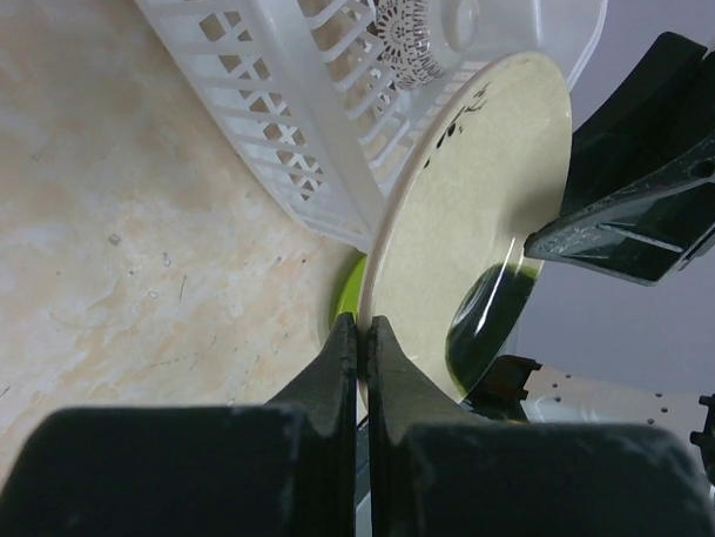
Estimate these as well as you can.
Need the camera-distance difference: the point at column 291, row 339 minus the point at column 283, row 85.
around 9.4 inches
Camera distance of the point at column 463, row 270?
around 7.8 inches
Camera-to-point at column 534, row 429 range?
around 1.3 inches
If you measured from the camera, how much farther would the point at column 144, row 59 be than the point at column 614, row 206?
around 2.5 inches
